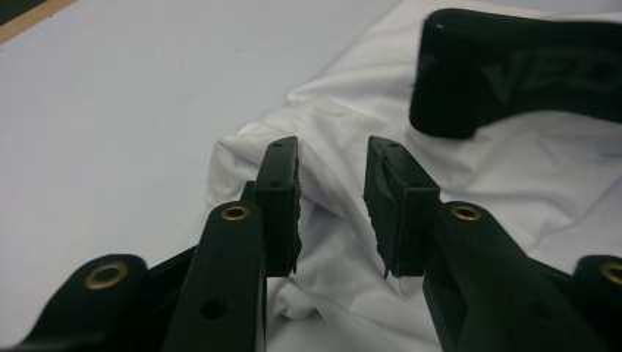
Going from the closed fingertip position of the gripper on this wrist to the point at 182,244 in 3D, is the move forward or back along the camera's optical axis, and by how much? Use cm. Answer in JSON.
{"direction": "forward", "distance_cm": 4.7}

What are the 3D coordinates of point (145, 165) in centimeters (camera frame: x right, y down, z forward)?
(-9.7, -0.7, 18.6)

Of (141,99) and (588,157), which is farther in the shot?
(141,99)

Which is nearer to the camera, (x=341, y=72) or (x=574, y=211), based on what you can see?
(x=574, y=211)

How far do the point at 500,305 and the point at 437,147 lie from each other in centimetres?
10.5

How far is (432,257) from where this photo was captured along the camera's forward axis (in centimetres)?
7.7

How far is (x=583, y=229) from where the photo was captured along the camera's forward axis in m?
0.130

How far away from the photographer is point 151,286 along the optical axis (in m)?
0.062

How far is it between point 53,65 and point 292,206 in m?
0.287

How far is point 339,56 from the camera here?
0.216 meters

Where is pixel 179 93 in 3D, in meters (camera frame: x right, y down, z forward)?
(-0.091, -0.057, 0.219)

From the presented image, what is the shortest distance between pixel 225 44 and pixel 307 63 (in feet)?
0.238

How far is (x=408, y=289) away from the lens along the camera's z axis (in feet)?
0.361

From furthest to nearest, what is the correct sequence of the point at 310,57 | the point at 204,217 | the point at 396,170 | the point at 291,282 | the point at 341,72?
the point at 310,57 → the point at 341,72 → the point at 204,217 → the point at 291,282 → the point at 396,170

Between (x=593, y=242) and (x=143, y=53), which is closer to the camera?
(x=593, y=242)

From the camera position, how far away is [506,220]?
0.424 ft

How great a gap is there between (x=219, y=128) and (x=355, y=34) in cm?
12.2

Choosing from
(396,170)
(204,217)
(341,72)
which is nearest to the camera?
(396,170)

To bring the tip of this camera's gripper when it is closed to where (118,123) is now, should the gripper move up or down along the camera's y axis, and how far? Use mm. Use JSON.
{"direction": "up", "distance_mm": 30}

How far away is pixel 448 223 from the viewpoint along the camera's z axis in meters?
0.070

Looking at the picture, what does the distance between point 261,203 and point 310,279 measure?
0.057 m

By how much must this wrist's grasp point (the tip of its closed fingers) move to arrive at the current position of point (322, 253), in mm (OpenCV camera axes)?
(0, 36, 24)

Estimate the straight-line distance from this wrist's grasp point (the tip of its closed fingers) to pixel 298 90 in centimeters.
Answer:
9.7

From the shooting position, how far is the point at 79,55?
0.261 metres

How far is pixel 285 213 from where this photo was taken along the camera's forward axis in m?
0.080

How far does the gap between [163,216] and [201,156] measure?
40 millimetres

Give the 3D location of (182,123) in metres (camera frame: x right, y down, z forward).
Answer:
(-0.082, -0.033, 0.202)
